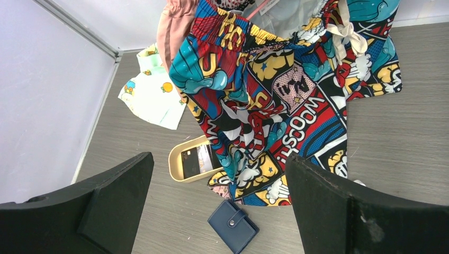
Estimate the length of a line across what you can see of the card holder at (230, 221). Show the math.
True size ≈ 8.1 cm
Edges: (220, 237), (246, 214)
Size in the image = √((246 − 220)² + (237 − 214)²) = 35 px
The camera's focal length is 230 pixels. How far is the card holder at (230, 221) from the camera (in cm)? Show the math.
Distance = focal length × true size / size in the image = 230 × 8.1 / 35 = 53.2 cm
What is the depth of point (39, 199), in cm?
7.4
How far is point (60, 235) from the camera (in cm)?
6.5
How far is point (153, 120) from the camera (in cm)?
75.2
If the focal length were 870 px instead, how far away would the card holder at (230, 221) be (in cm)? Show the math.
Distance = focal length × true size / size in the image = 870 × 8.1 / 35 = 201.3 cm
